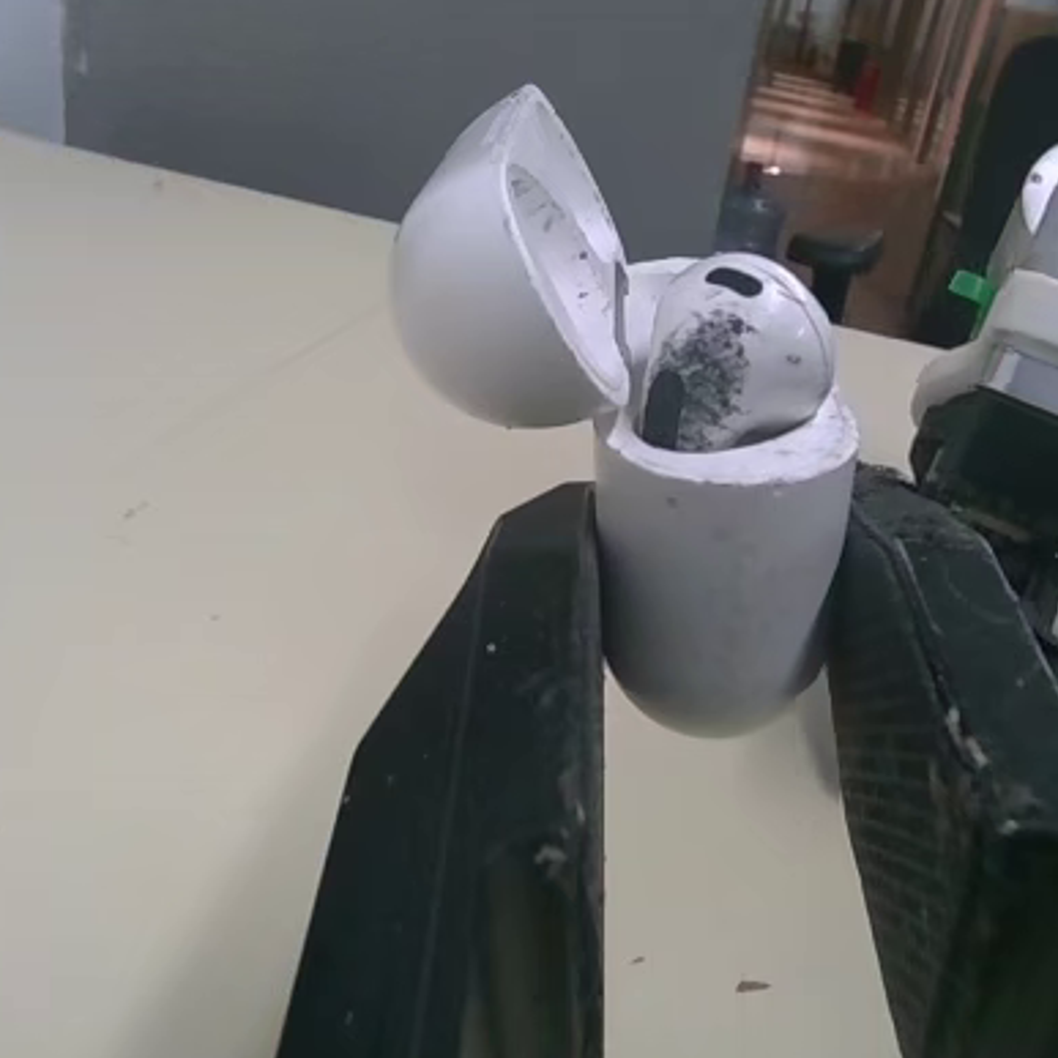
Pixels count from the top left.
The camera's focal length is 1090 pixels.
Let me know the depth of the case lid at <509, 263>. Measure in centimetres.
7.0

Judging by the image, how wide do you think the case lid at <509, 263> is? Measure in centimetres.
1.8

